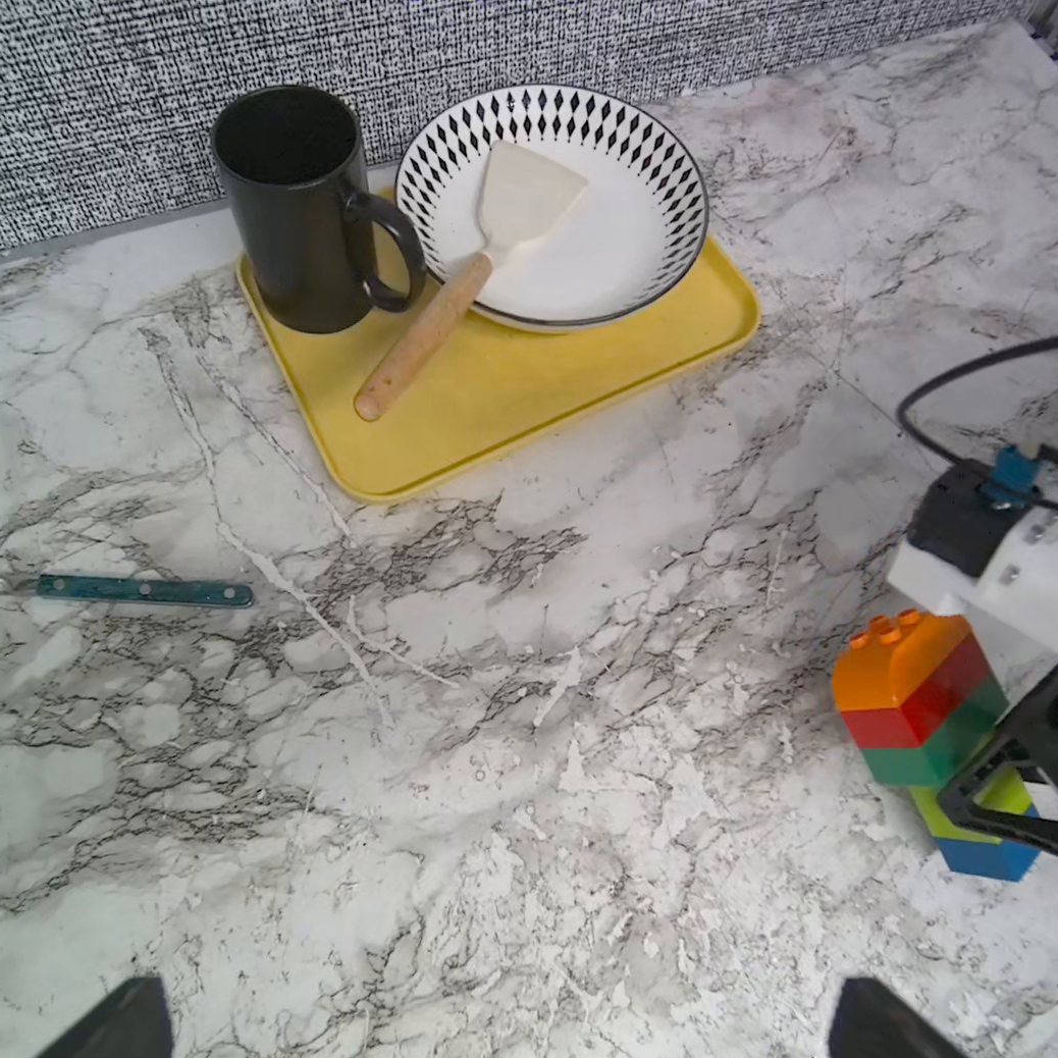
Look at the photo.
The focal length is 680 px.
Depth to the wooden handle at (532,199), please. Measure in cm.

Looks like 47.1 centimeters.

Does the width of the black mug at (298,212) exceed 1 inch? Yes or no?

Yes

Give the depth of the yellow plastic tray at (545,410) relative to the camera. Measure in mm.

Depth: 424 millimeters.

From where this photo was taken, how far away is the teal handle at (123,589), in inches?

The camera is 14.4 inches from the teal handle at (123,589).

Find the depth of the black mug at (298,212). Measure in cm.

Estimated at 36.6 centimeters.

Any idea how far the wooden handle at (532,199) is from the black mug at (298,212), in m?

That's roughly 0.182 meters.

